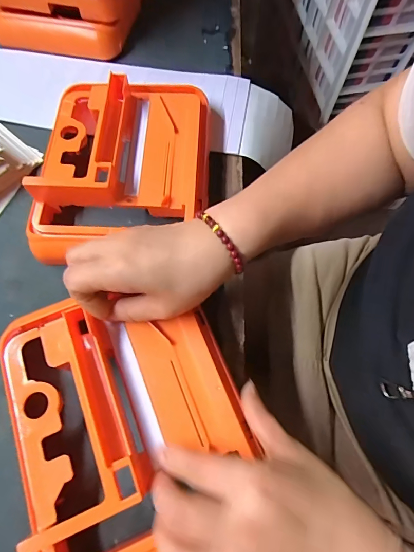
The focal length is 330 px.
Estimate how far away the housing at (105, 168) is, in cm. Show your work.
Edges: (64, 93), (63, 264)
Real size ≈ 17.7 cm
Size in the image = √((64 − 63)² + (264 − 93)²) = 171 px
Distance = focal length × real size / size in the image = 330 × 17.7 / 171 = 34.2 cm
